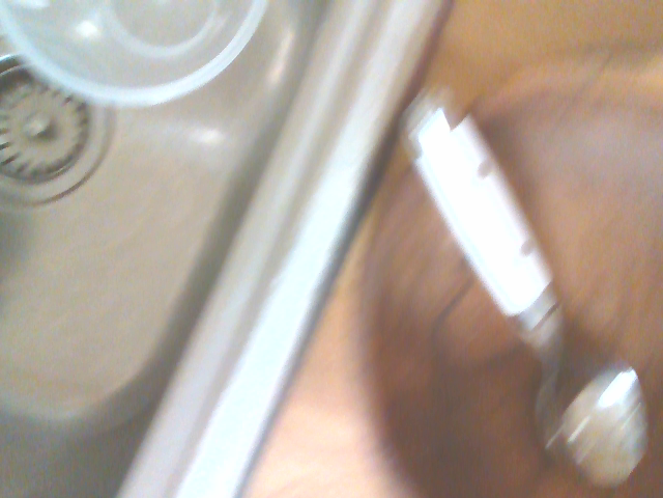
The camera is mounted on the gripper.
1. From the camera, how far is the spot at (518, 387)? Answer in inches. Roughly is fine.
11 inches
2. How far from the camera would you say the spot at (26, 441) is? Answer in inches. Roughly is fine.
17 inches
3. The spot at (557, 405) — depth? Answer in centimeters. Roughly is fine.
27 centimeters
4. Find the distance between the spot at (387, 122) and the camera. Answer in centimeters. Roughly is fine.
26 centimeters
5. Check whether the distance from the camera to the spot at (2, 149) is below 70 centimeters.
yes
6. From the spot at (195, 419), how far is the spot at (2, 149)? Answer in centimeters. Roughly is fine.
29 centimeters
